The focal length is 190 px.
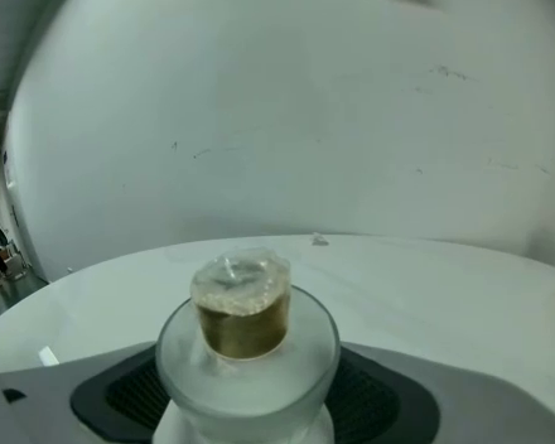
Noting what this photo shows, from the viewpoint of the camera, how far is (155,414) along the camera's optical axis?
0.142ft

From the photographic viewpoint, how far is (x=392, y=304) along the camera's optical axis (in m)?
0.180

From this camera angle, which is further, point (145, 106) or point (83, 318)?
point (145, 106)

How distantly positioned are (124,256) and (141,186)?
0.860ft

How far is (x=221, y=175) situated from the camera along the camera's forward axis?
0.411 meters

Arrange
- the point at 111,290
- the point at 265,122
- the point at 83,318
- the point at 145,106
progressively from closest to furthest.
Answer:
the point at 83,318 < the point at 111,290 < the point at 265,122 < the point at 145,106

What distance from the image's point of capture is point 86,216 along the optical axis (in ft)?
1.985

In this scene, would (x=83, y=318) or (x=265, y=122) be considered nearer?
(x=83, y=318)

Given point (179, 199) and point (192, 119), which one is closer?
point (192, 119)

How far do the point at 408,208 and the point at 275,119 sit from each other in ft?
0.978

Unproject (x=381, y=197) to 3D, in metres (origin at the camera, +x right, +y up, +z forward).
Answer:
(0.194, 0.049, 0.346)

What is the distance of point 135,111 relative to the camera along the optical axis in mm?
415

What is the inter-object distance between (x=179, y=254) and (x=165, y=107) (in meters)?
0.370

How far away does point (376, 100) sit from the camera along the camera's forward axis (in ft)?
0.999

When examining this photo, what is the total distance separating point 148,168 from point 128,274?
339 mm

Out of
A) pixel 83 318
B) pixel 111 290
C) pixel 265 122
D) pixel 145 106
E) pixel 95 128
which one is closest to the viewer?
pixel 83 318

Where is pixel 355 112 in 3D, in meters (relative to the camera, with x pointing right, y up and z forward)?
(0.141, 0.194, 0.320)

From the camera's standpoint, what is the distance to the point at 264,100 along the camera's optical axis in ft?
1.142

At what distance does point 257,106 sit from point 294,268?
1.024ft

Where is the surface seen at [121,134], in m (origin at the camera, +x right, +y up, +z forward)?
(-0.455, 0.288, 0.445)

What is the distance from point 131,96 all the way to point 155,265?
0.503 m

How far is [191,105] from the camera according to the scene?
0.381 metres

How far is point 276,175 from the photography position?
38.3 cm
